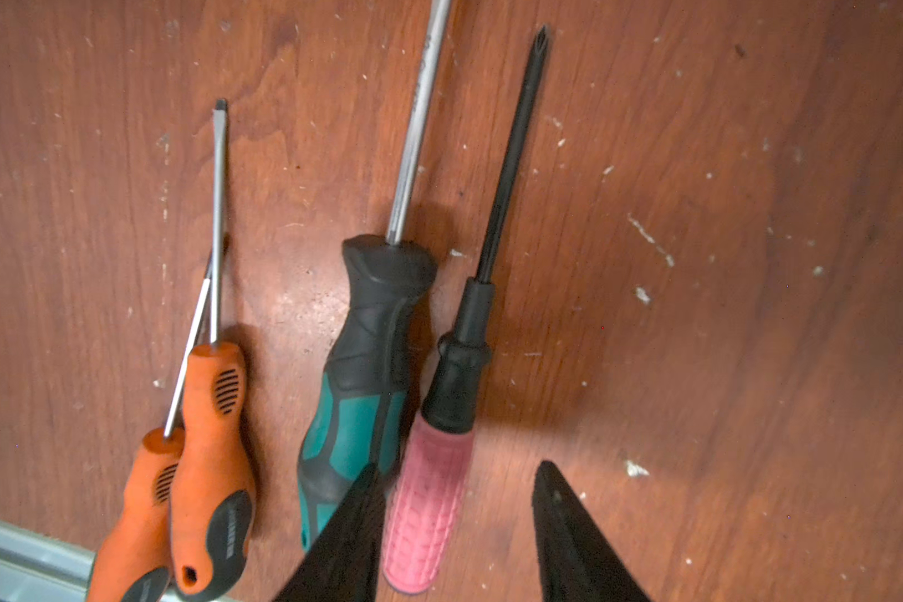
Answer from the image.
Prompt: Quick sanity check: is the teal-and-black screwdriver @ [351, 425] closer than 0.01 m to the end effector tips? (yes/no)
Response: no

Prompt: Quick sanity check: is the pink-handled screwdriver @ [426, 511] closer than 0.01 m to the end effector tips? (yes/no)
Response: no

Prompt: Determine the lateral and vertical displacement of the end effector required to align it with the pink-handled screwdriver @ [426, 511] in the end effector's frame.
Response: left by 0.009 m and down by 0.021 m

